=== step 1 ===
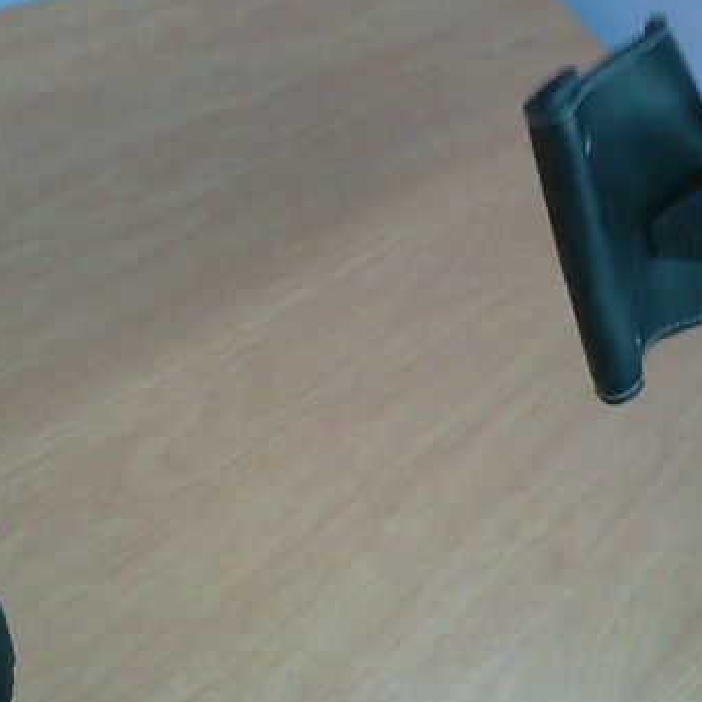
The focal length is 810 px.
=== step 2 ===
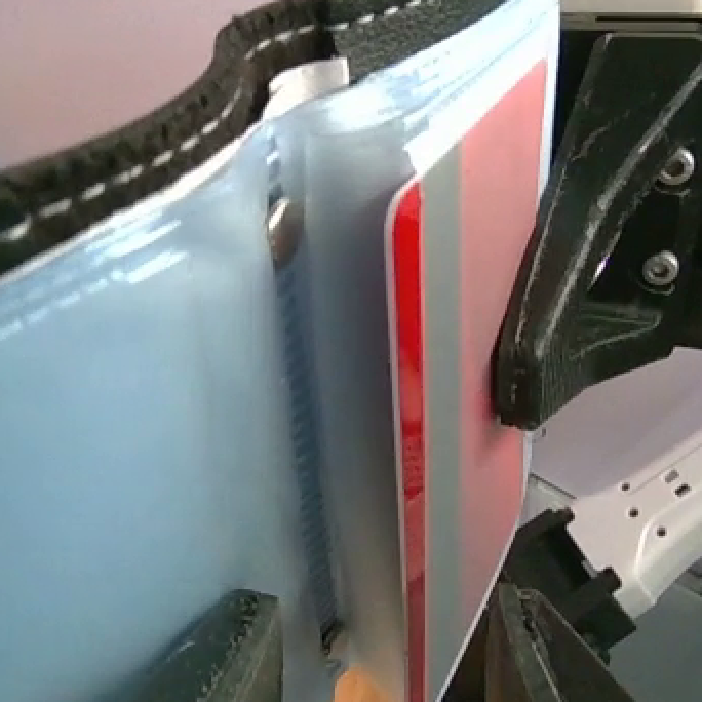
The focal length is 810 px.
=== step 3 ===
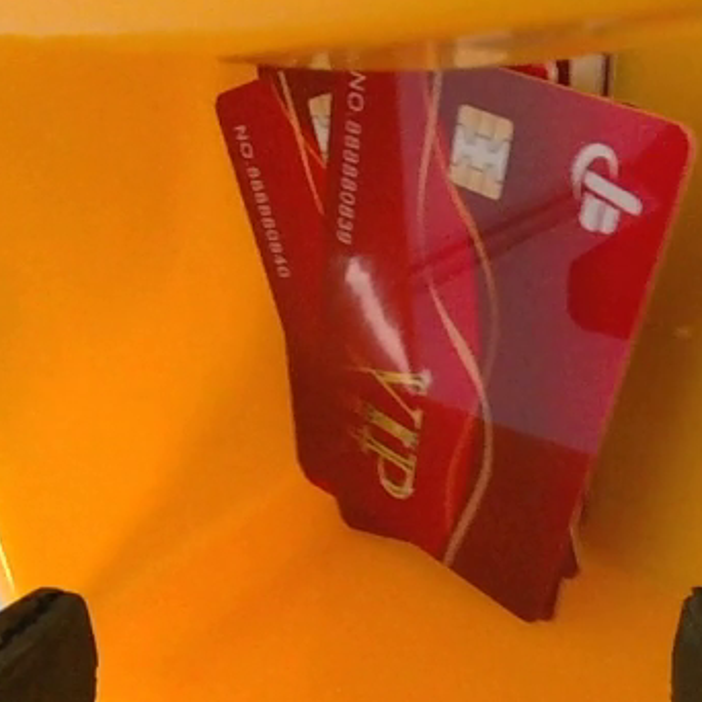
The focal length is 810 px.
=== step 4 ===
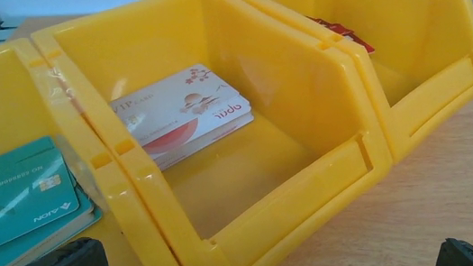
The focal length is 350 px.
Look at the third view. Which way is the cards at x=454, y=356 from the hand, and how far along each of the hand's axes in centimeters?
right by 1.1 cm, then up by 1.7 cm, then forward by 4.0 cm
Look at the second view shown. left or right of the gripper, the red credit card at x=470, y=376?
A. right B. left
A
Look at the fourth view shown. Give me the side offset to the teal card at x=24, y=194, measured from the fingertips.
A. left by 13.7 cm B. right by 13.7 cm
A
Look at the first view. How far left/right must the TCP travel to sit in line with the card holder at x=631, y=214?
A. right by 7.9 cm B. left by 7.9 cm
A
